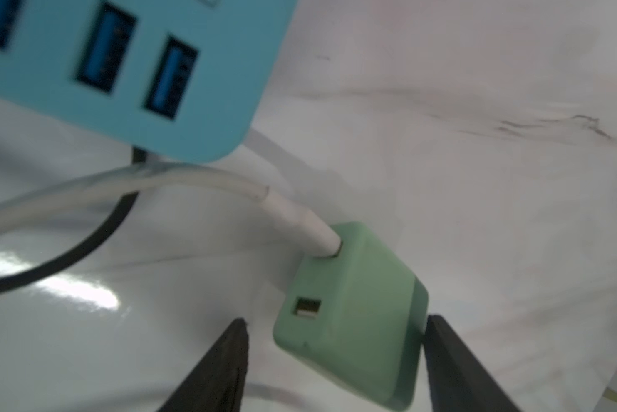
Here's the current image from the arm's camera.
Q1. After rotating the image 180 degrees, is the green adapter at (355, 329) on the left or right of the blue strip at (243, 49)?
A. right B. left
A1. B

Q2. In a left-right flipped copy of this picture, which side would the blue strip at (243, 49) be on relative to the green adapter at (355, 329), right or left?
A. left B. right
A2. B

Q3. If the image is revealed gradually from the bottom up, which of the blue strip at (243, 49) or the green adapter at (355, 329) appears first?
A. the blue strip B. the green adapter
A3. B

